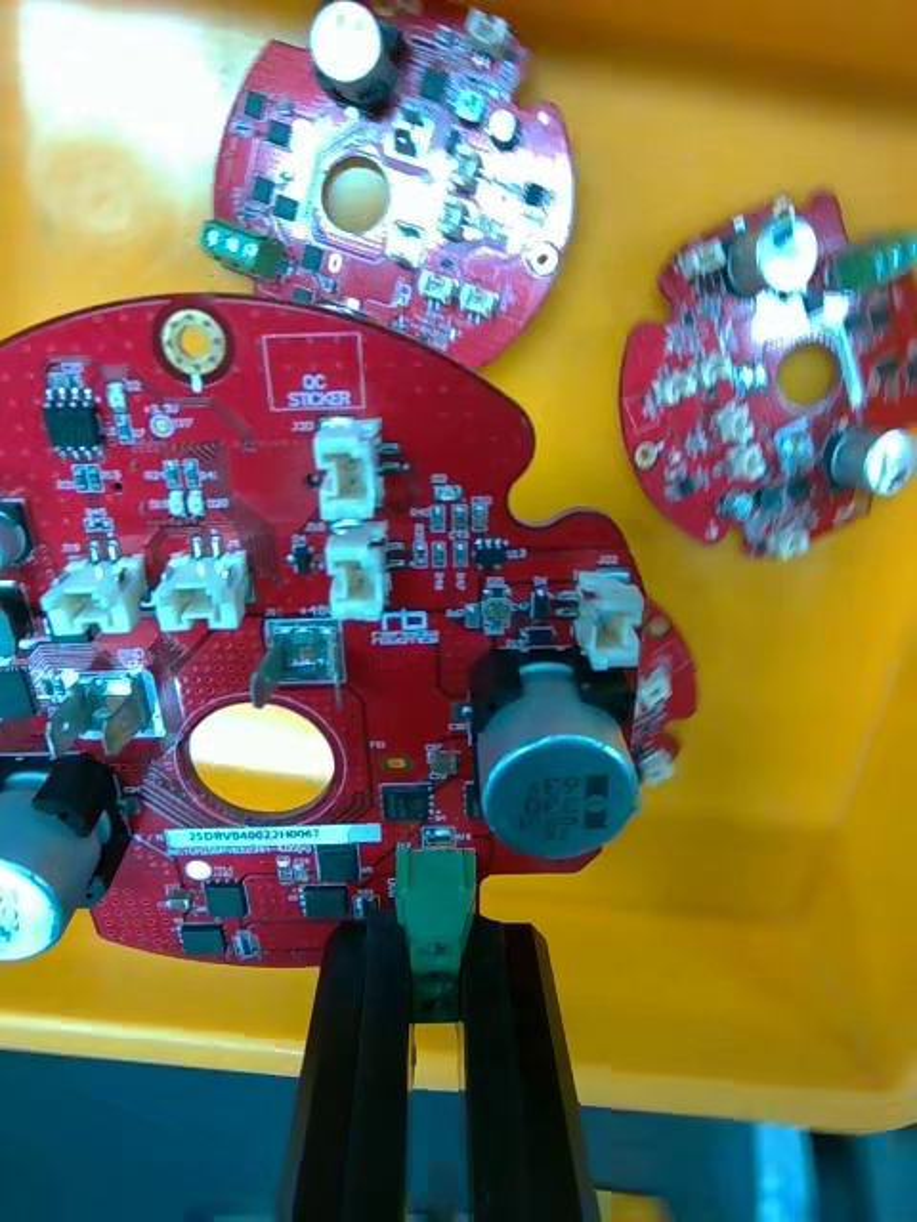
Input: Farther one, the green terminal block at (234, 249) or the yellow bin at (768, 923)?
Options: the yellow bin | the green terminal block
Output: the yellow bin
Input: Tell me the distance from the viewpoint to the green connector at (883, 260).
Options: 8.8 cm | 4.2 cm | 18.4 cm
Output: 18.4 cm
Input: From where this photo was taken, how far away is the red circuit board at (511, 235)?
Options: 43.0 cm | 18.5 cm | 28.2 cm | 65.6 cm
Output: 18.5 cm
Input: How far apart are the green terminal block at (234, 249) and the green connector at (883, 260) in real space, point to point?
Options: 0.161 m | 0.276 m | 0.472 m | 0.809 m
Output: 0.161 m
